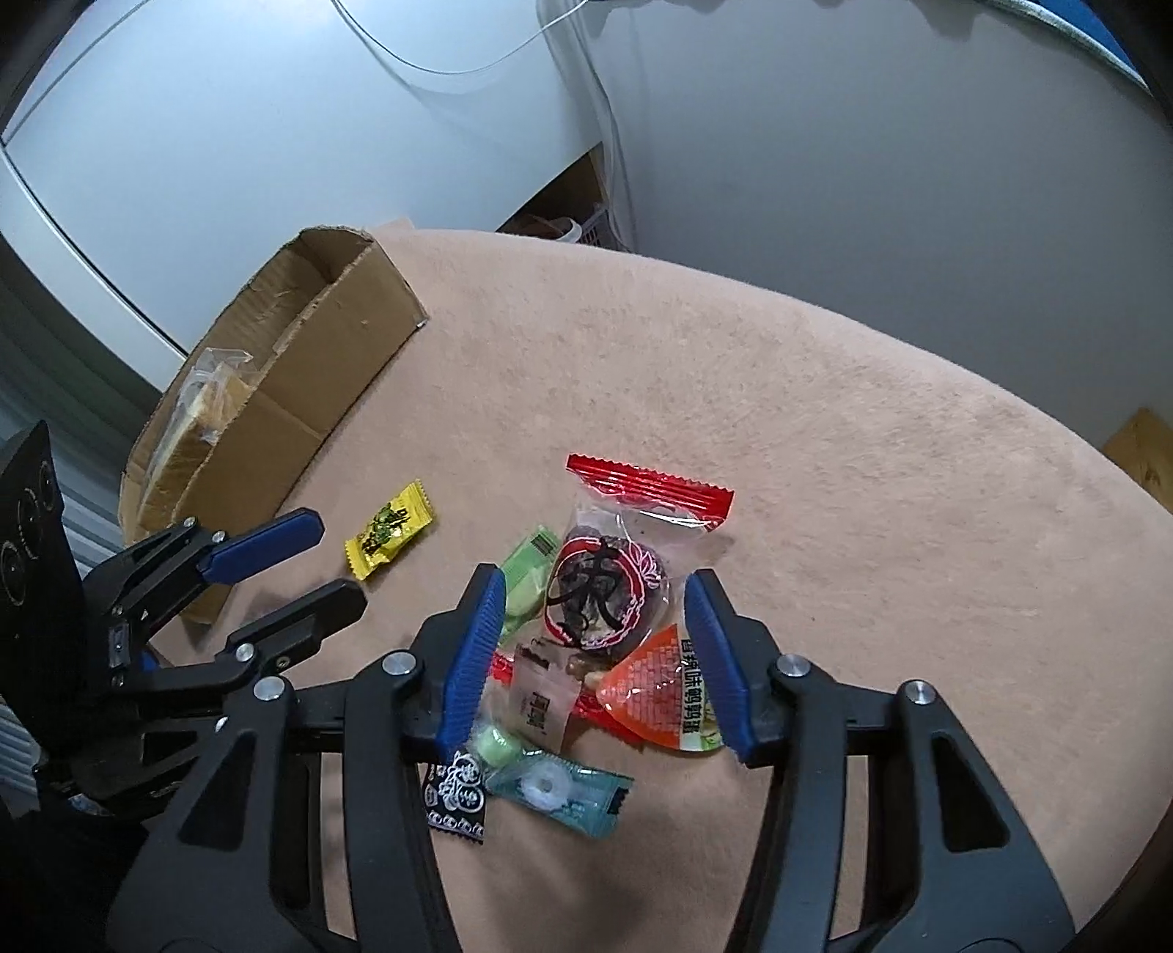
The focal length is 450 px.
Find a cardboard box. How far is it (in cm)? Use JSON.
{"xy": [328, 309], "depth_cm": 19.4}
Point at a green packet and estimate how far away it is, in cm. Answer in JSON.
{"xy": [527, 567], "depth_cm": 16.2}
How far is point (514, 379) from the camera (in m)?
0.21
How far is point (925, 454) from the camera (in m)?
0.14
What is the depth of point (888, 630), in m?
0.12
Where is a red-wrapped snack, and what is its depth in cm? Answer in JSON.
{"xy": [637, 527], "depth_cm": 14.4}
